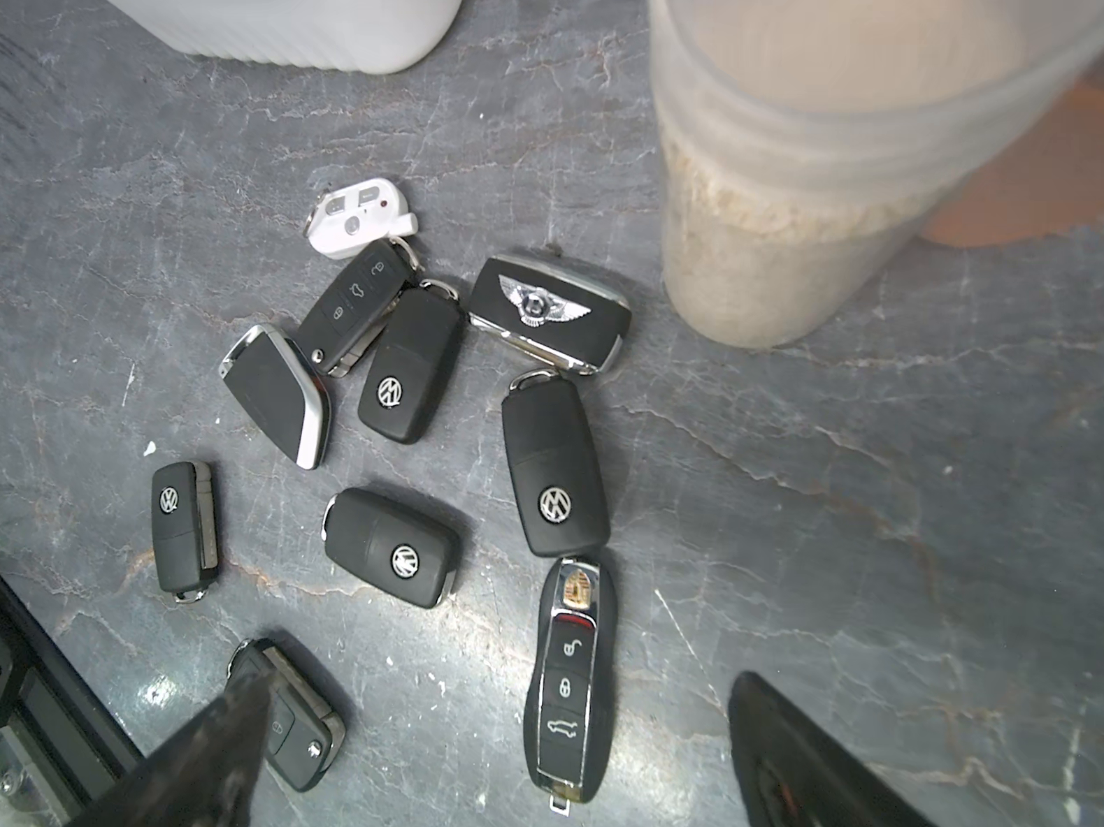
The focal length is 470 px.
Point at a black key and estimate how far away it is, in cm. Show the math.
Position in the image: (549, 443)
Endpoints: (510, 472), (596, 454)
Span in pixels = √((596 − 510)² + (472 − 454)²) = 88 px
True span ≈ 3.4 cm
Depth = focal length × true span / span in pixels = 470 × 3.4 / 88 = 18.2 cm
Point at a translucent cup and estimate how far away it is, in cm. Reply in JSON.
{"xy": [801, 193], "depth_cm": 7.7}
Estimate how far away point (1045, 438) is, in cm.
14.3
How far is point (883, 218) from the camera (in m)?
0.082
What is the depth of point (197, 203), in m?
0.288
